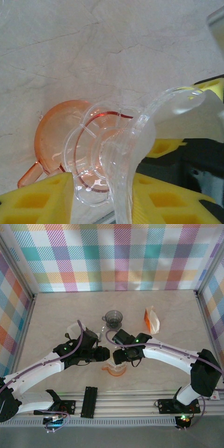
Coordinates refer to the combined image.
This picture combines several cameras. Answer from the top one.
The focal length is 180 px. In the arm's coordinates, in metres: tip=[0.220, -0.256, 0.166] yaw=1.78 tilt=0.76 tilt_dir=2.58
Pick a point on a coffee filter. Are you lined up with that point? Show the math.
Coffee filter: pixel (194, 121)
Where the gripper would land if it went straight down: (29, 149)
Error right in the picture ≈ 0.062 m
Error up in the picture ≈ 0.030 m
Picture right, in the arm's axes = (cos(yaw), sin(yaw)) = (cos(1.78), sin(1.78)) = (-0.208, 0.978)
Picture up, in the arm's axes = (-sin(yaw), cos(yaw)) = (-0.978, -0.208)
Move = error right × picture right + error up × picture up = 0.062 × (-0.208, 0.978) + 0.030 × (-0.978, -0.208) = (-0.042, 0.054) m
New position = tip + move = (0.220, -0.256) + (-0.042, 0.054) = (0.178, -0.202) m
Length of the move = √((-0.042)² + 0.054²) = 0.068 m
Lined up (within 0.02 m)? 0.068 ≥ 0.02, so no
